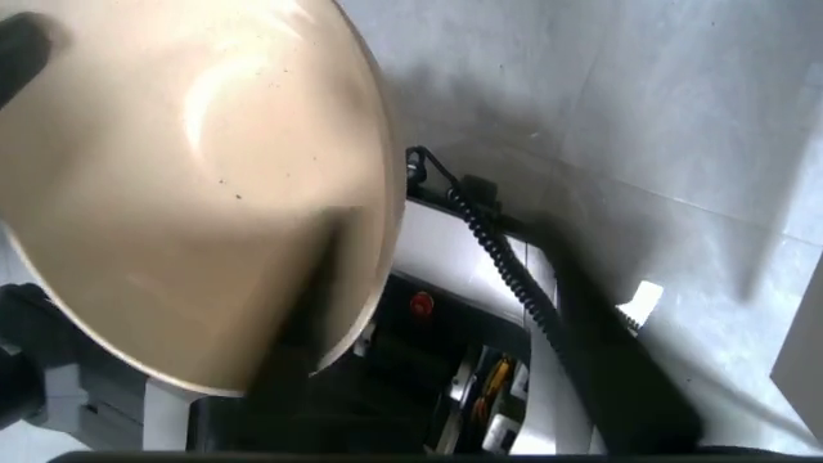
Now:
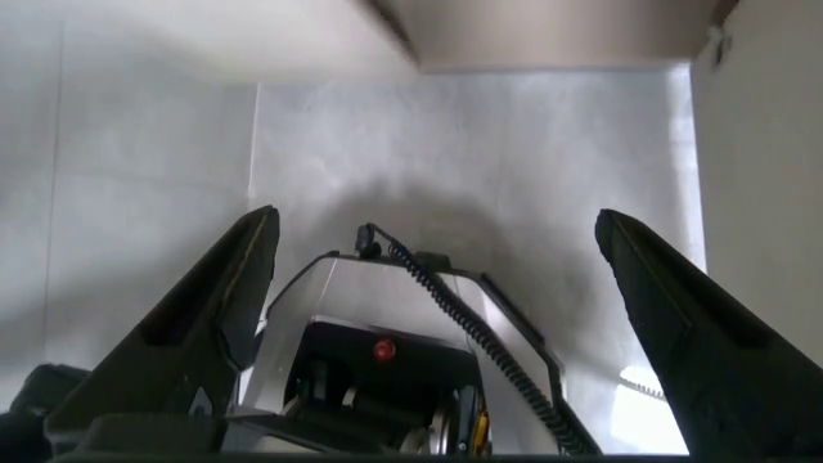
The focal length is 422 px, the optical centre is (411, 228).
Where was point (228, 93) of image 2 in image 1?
out of view
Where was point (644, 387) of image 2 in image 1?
hidden
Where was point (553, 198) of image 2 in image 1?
[637, 146]
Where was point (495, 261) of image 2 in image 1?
[545, 205]
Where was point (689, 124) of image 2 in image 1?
out of view
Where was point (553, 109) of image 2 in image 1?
[677, 28]
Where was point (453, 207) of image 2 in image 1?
[509, 131]
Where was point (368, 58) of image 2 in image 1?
out of view
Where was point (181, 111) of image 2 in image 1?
out of view
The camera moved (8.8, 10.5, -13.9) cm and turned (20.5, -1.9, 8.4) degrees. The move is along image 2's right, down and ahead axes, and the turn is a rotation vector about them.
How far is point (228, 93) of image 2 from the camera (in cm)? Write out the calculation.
Match in image 1: out of view, so can't triangulate
Depth ≈ 86.4 cm
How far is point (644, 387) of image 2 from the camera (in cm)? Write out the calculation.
Match in image 1: hidden, so can't triangulate
Depth ≈ 69.6 cm
